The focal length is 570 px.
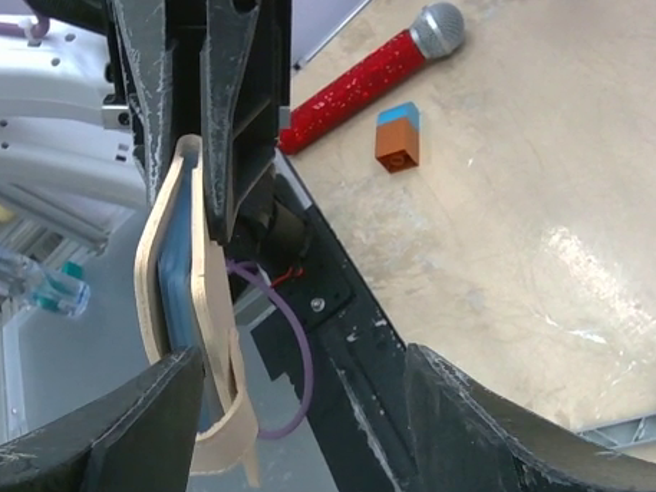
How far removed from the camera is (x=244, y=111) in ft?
0.68

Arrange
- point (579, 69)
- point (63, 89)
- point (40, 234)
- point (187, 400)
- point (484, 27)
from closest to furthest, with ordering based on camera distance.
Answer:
point (187, 400)
point (63, 89)
point (579, 69)
point (484, 27)
point (40, 234)

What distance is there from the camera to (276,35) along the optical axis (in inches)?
8.42

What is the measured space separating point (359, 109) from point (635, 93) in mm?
263

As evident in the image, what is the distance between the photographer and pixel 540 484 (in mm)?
62

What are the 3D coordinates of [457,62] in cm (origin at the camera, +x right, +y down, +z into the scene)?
(12.8, -18.3, 58.4)

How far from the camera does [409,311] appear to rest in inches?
19.50

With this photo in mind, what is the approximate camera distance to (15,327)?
847mm

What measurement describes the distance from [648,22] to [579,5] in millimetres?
67

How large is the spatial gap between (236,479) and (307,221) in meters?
0.27

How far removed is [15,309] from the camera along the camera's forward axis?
87.0 centimetres

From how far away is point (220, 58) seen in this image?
0.606 feet

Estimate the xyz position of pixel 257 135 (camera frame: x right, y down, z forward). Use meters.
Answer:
(-0.029, -0.044, 0.231)

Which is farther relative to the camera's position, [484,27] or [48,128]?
[484,27]

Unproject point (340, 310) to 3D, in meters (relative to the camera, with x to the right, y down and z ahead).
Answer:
(0.012, 0.061, 0.531)

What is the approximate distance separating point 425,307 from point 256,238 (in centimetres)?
16.1

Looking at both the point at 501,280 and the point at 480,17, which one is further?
the point at 480,17

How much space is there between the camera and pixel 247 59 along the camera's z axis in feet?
0.62

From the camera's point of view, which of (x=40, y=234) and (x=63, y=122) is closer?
(x=63, y=122)

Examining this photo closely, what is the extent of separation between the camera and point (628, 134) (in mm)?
455

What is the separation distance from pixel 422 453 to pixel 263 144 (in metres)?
0.15

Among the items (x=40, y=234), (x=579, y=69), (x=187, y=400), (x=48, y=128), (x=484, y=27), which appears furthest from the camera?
(x=40, y=234)

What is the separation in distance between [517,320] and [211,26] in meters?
0.34
